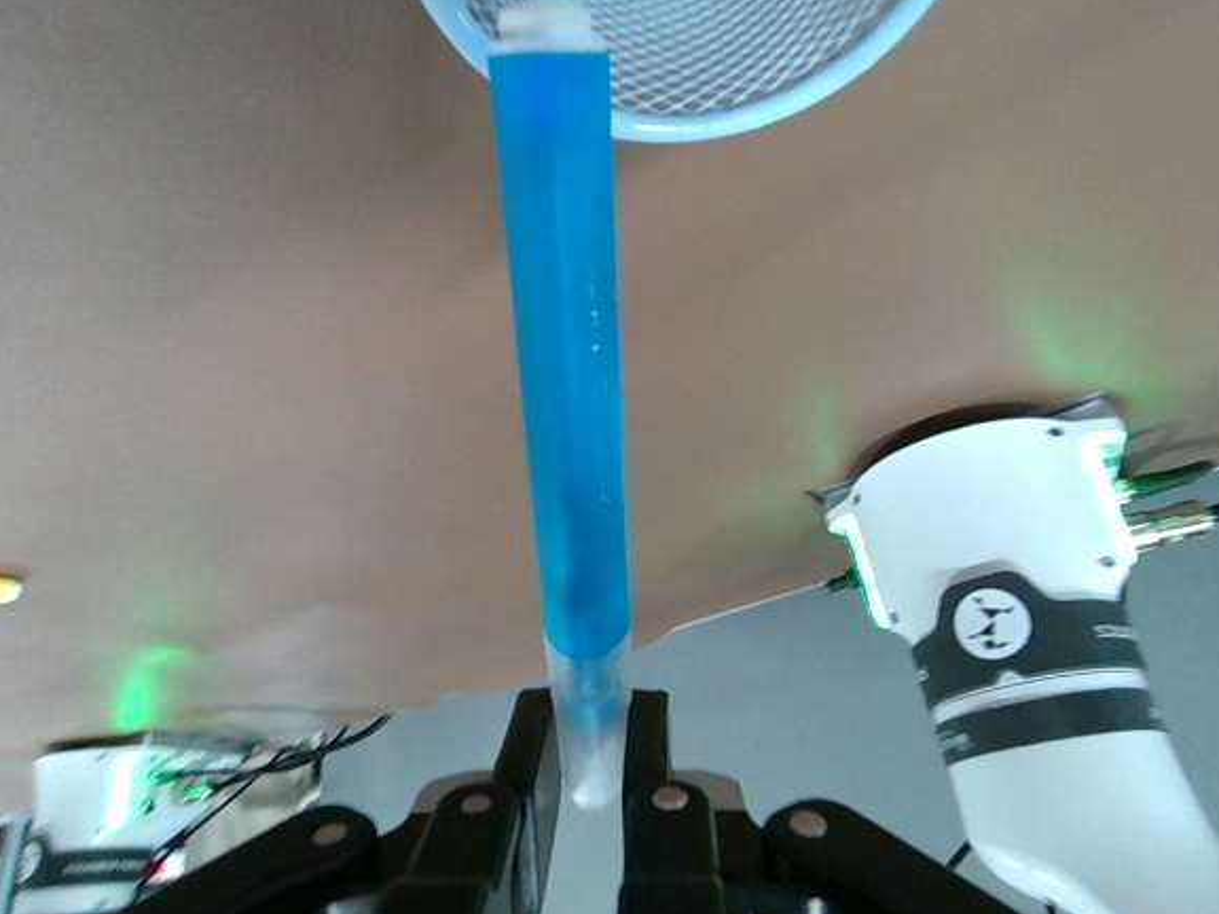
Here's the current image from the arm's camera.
**I'd like the distance from the camera to the blue marker seen at (561, 348). (in inches)**
4.1 in.

**I'd like to know the width of the blue marker seen at (561, 348). (in inches)**
0.5 in.

